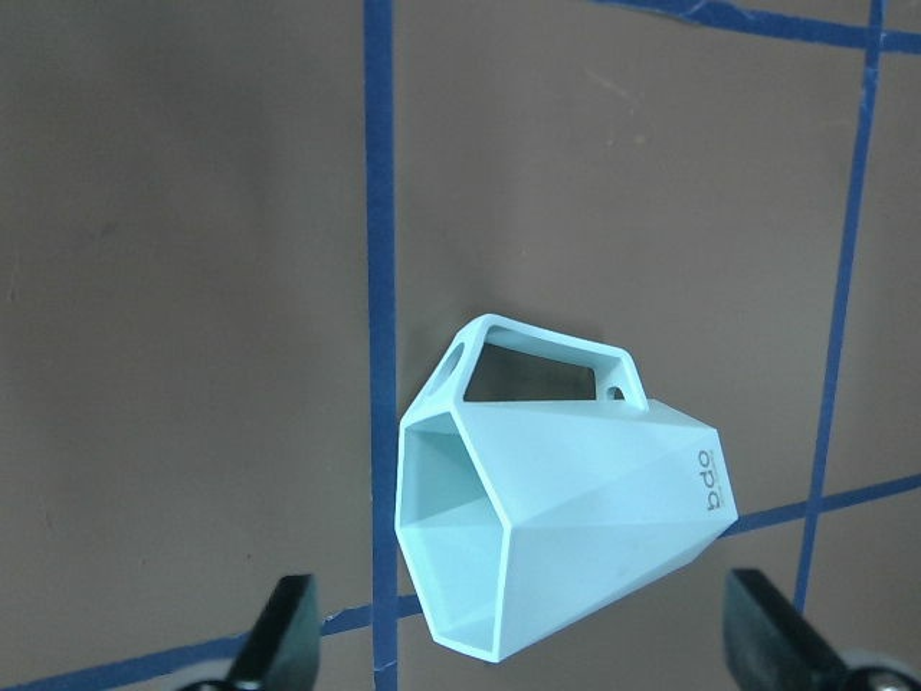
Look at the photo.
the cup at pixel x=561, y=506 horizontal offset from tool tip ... right 16 mm
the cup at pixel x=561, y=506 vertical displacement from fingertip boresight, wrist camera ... up 6 mm
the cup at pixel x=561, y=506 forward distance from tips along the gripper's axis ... 39 mm
